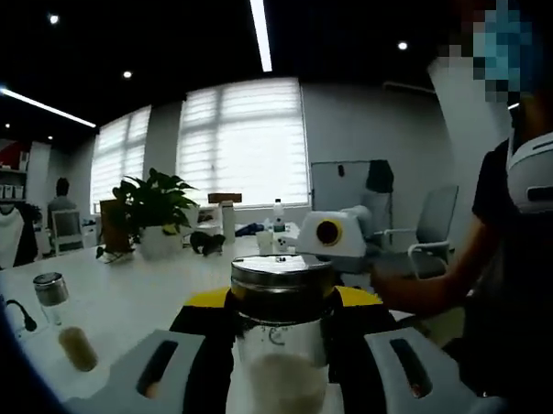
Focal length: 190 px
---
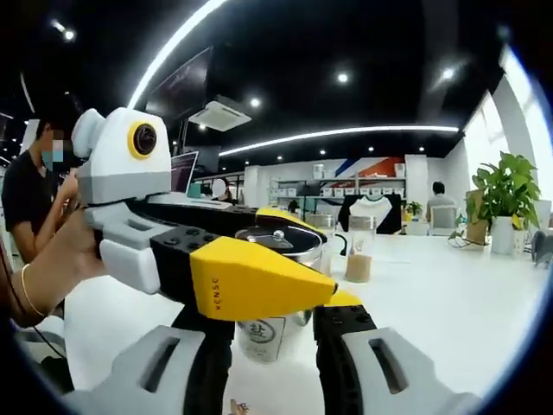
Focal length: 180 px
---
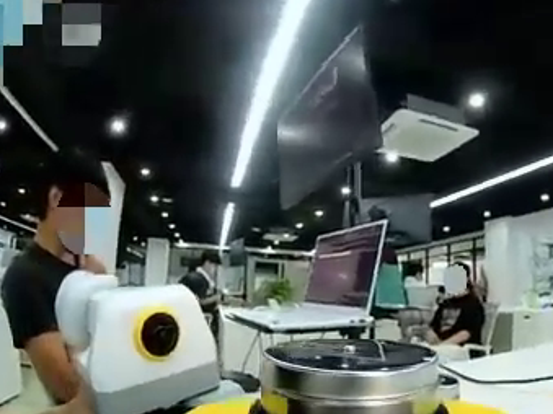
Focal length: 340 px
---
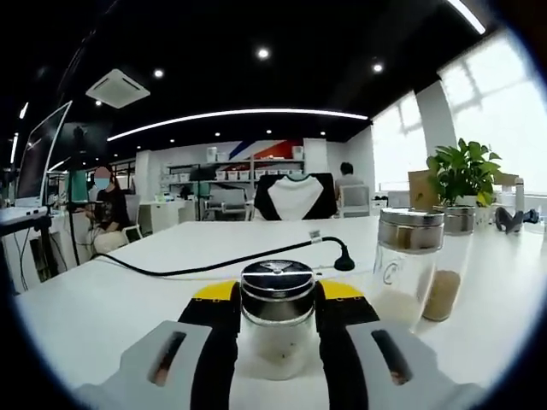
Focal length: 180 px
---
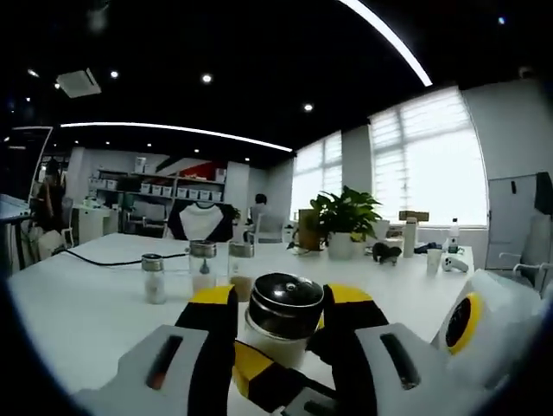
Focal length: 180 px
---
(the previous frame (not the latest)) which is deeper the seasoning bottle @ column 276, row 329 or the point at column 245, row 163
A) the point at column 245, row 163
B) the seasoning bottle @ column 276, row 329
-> A) the point at column 245, row 163
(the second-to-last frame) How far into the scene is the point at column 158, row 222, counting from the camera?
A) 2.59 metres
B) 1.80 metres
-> A) 2.59 metres
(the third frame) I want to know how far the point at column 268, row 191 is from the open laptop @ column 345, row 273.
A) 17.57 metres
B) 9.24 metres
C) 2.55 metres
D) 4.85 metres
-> D) 4.85 metres
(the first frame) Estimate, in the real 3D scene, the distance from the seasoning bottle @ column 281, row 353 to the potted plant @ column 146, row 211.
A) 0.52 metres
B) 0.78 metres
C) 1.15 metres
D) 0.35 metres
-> B) 0.78 metres
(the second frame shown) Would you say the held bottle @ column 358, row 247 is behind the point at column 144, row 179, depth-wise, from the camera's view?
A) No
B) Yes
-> B) Yes
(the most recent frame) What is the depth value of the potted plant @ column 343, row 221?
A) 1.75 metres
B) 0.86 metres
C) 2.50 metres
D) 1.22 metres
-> B) 0.86 metres
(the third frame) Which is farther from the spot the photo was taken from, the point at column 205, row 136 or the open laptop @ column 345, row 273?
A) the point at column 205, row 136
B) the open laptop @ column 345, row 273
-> A) the point at column 205, row 136
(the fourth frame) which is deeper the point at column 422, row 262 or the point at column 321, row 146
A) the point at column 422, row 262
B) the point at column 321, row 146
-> B) the point at column 321, row 146
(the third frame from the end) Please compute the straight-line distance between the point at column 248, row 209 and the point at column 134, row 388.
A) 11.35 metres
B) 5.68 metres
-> B) 5.68 metres
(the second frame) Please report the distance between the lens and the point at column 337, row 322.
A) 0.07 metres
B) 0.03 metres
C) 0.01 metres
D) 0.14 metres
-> A) 0.07 metres
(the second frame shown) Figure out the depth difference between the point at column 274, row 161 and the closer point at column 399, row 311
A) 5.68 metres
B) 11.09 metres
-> A) 5.68 metres
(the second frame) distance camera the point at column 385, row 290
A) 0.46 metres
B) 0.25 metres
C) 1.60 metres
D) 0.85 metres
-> B) 0.25 metres
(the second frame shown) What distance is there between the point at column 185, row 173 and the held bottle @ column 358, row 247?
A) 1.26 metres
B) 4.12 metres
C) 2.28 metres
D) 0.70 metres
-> D) 0.70 metres
